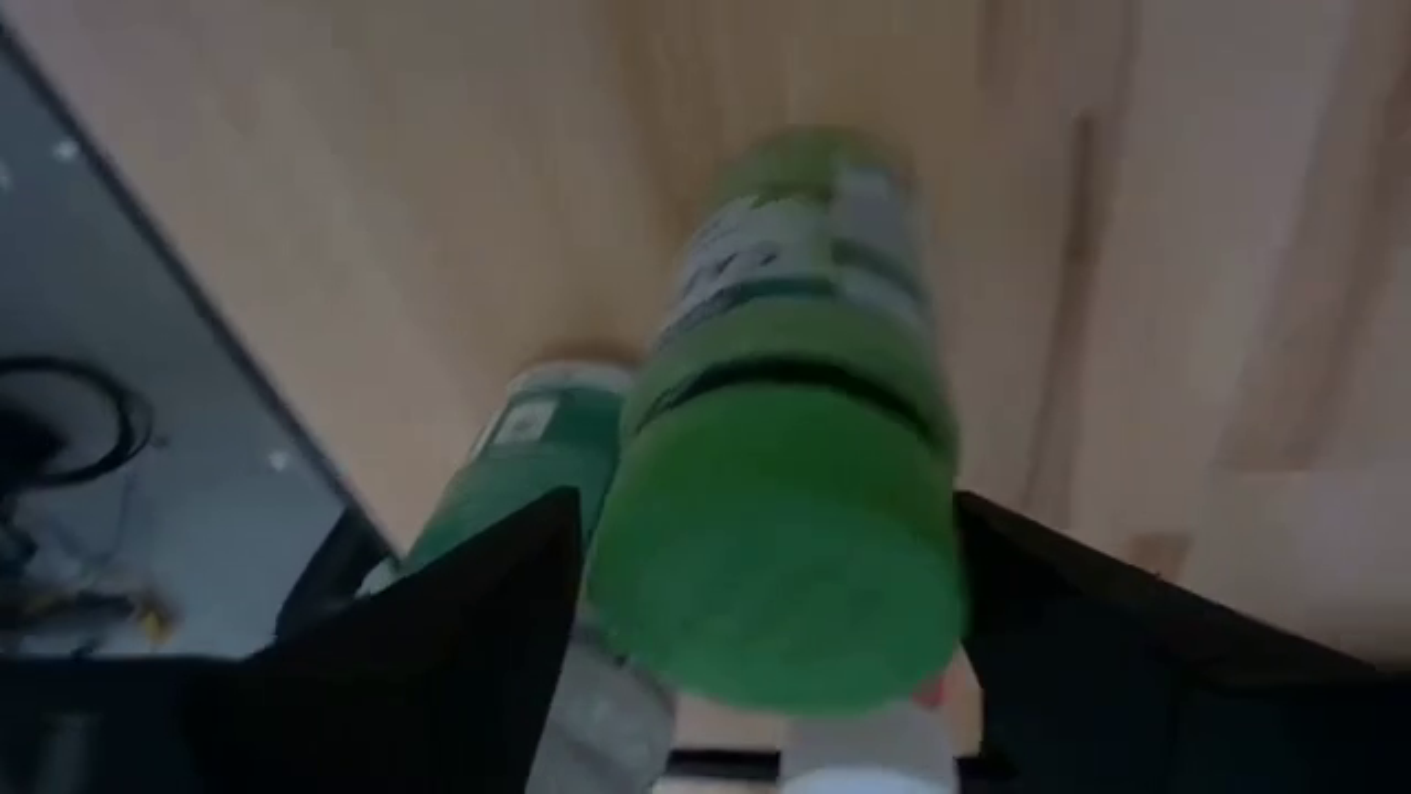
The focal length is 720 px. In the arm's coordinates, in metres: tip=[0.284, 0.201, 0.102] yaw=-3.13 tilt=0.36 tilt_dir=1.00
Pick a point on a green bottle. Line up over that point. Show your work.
Green bottle: pixel (785, 442)
Going straight down, the gripper lands at: (775, 528)
Offset right in the picture ≈ 0.002 m
Offset up in the picture ≈ 0.031 m
Picture right, in the arm's axes = (cos(yaw), sin(yaw)) = (cos(-3.13), sin(-3.13)) = (-1.000, -0.012)
Picture up, in the arm's axes = (-sin(yaw), cos(yaw)) = (0.012, -1.000)
Move = offset right × picture right + offset up × picture up = 0.002 × (-1.000, -0.012) + 0.031 × (0.012, -1.000) = (-0.002, -0.031) m
New position = tip + move = (0.284, 0.201) + (-0.002, -0.031) = (0.282, 0.170) m
Length of the move = √((-0.002)² + (-0.031)²) = 0.031 m
Lined up before moving (within 0.02 m)? 0.031 ≥ 0.02, so no
